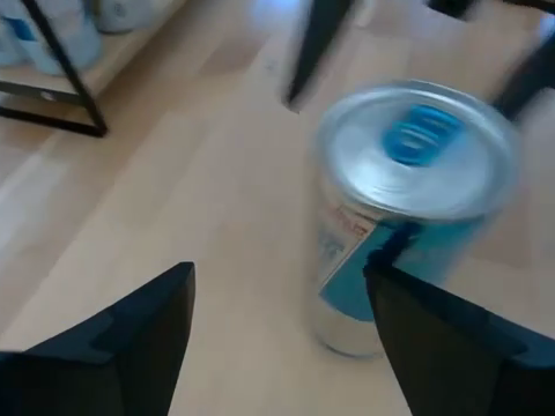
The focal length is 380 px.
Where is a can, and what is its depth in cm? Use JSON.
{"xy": [412, 198], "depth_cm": 9.4}
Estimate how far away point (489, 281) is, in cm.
20.9
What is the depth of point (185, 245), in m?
0.246
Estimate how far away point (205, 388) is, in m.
0.193
